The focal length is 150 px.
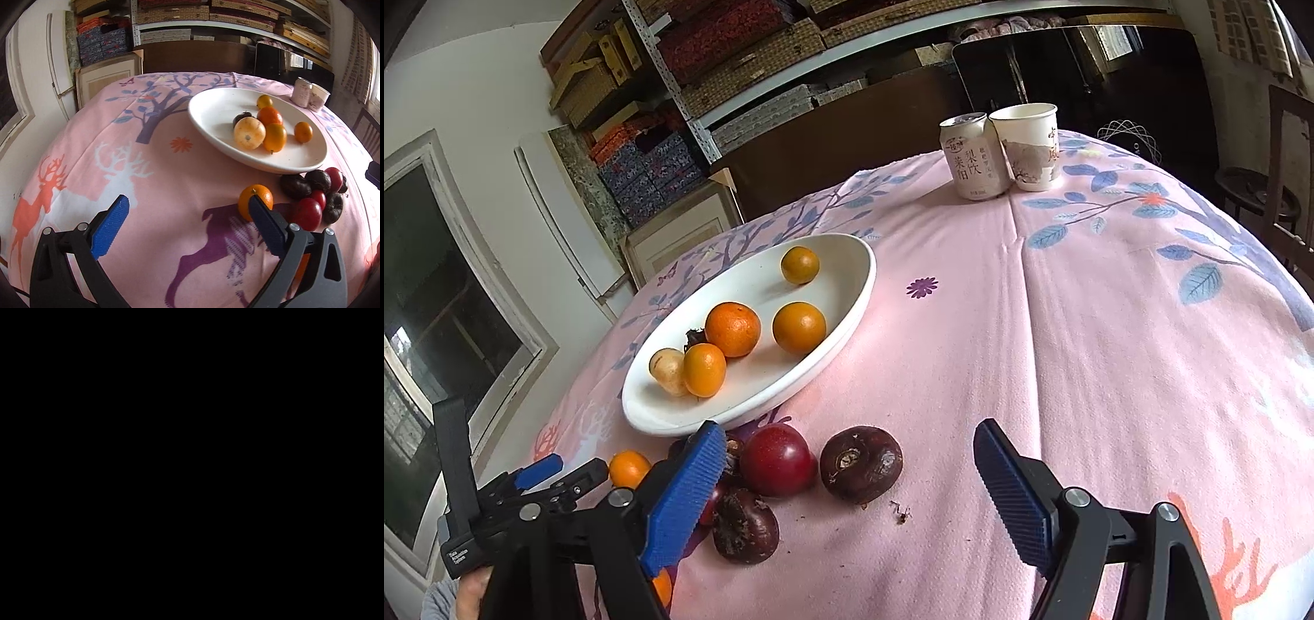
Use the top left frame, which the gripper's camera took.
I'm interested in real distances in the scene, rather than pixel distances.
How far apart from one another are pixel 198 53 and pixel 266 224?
1.15 meters

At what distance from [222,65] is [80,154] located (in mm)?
1108

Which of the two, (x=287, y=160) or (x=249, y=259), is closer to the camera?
(x=249, y=259)

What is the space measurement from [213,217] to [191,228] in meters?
0.03

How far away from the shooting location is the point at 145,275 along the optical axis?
0.303 feet

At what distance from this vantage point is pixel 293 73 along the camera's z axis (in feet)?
2.74

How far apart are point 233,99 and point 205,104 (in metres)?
0.09

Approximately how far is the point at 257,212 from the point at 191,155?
12.1 centimetres

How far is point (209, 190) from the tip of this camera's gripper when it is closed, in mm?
36

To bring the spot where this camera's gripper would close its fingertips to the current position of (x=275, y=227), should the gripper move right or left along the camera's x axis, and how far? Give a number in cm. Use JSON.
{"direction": "right", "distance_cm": 5.1}

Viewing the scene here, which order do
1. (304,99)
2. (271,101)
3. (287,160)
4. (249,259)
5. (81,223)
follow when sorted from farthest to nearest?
(304,99) > (271,101) > (287,160) > (249,259) > (81,223)

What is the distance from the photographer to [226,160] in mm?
188

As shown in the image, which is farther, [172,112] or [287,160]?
[172,112]

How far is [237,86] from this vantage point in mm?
394

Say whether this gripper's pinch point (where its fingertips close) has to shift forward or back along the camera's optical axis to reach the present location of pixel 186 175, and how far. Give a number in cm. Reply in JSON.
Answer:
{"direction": "forward", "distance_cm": 4.2}

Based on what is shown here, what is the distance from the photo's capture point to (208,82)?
1.360 ft

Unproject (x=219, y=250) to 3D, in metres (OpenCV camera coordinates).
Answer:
(0.029, 0.086, 0.110)

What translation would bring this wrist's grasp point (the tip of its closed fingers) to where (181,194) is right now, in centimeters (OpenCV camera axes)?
(-0.7, 0.7, 2.4)

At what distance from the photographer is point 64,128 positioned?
9.30 inches

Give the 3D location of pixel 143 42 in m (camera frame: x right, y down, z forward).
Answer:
(-0.355, -0.889, 0.852)

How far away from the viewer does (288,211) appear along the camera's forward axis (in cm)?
13.1

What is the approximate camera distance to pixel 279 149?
170 millimetres

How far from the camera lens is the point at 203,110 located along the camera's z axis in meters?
0.25

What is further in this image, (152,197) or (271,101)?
(271,101)

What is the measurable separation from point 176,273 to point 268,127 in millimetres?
200

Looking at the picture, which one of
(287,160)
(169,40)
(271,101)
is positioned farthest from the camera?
(169,40)

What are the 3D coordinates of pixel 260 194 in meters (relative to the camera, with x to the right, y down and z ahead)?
(0.067, 0.035, 0.119)
